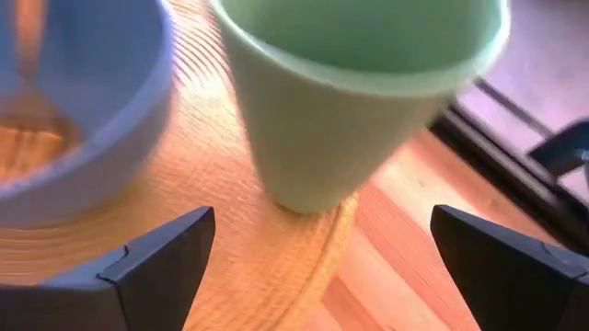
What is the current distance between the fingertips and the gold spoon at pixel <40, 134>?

Estimated at 174 mm.

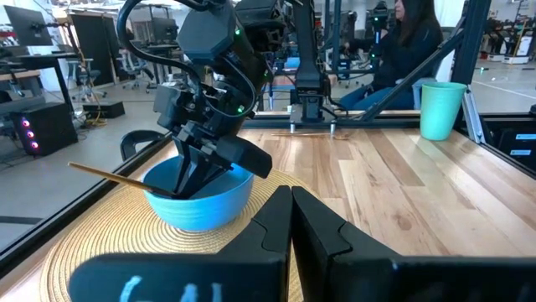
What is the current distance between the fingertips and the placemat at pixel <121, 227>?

Estimated at 369 mm.

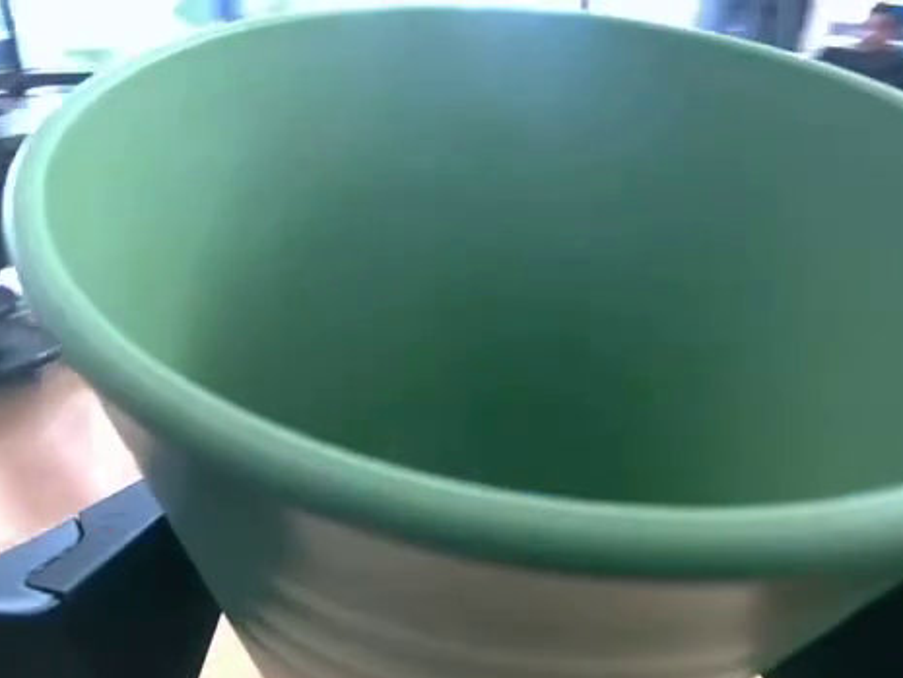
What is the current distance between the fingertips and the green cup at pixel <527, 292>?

Estimated at 30 mm.

